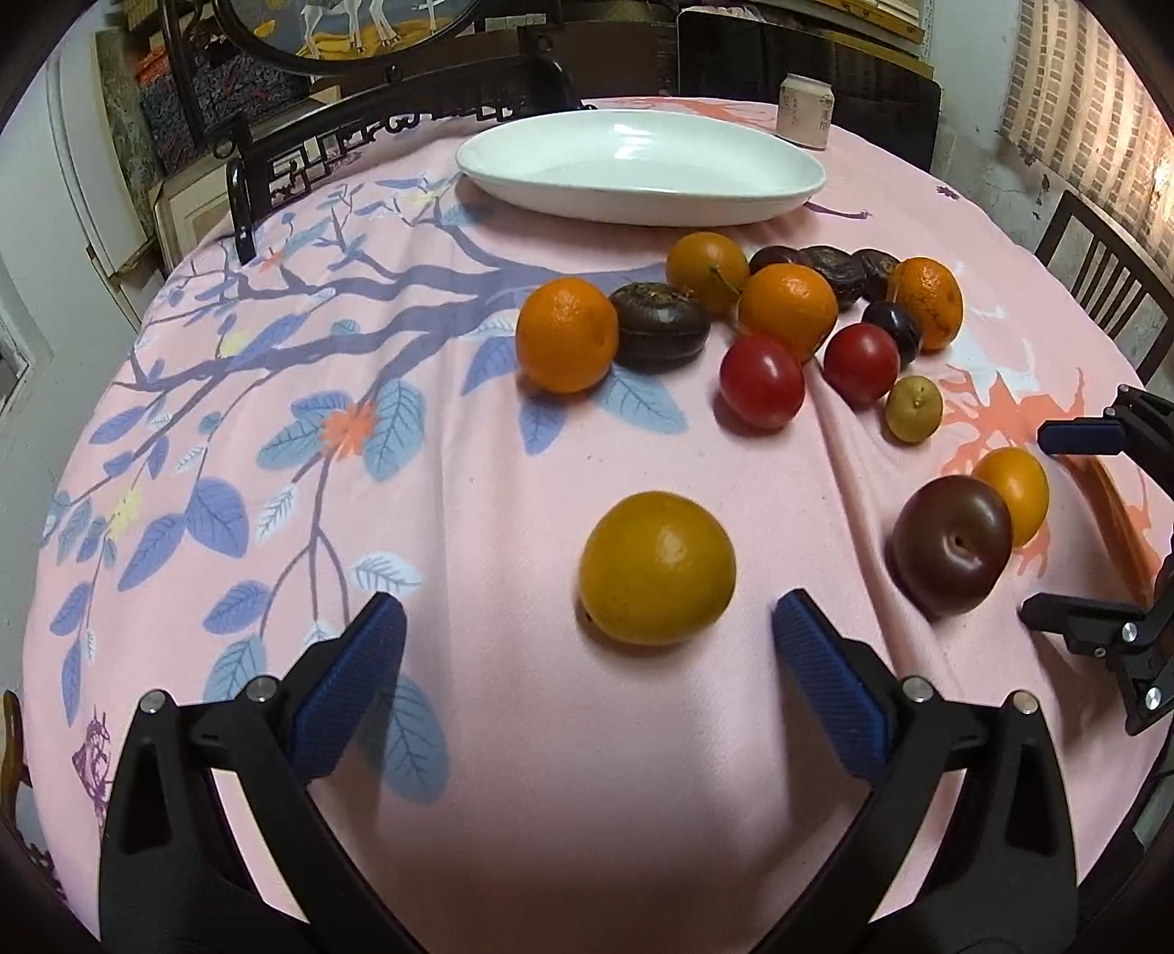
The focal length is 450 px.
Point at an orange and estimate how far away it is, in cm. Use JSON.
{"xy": [569, 326], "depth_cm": 13.5}
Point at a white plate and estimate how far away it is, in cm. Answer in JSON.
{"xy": [633, 166], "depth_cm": 28.9}
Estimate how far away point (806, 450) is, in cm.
14.1
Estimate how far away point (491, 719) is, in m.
0.098
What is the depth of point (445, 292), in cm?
19.6
